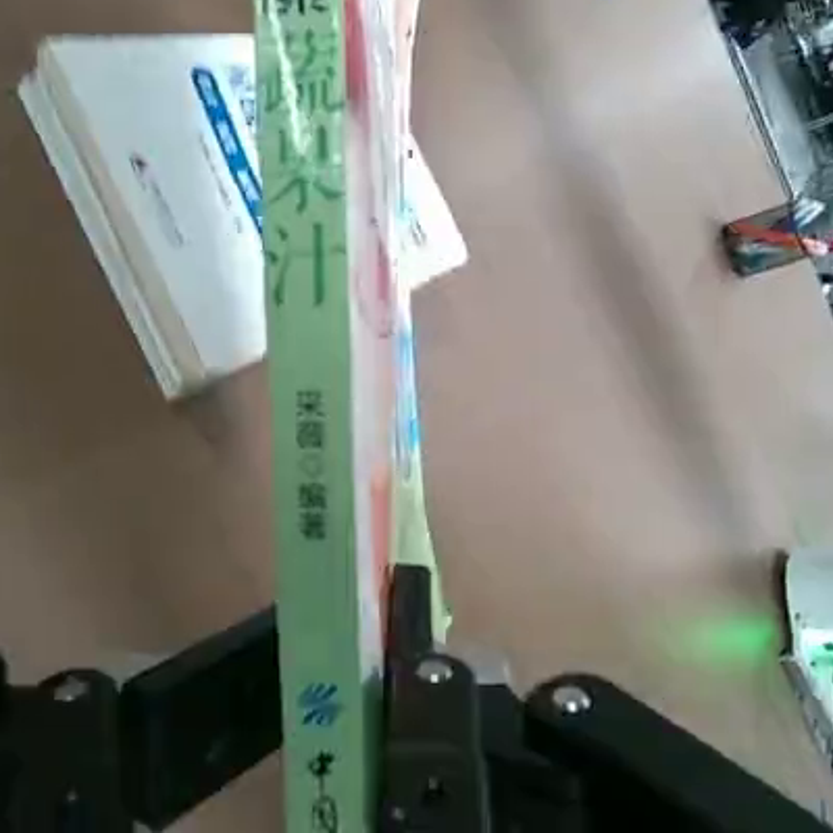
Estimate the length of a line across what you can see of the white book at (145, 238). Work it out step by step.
Actual span ≈ 17.0 cm
Edge pixels: (134, 37), (153, 372)
Apparent span = √((153 − 134)² + (372 − 37)²) = 336 px
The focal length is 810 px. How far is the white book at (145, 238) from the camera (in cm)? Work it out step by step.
Distance = focal length × actual span / apparent span = 810 × 17.0 / 336 = 41.0 cm
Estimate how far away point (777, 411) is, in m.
1.083
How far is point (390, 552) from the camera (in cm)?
13.7
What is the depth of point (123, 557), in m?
0.375
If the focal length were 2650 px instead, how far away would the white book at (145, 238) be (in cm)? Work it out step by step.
Distance = focal length × actual span / apparent span = 2650 × 17.0 / 336 = 134.1 cm
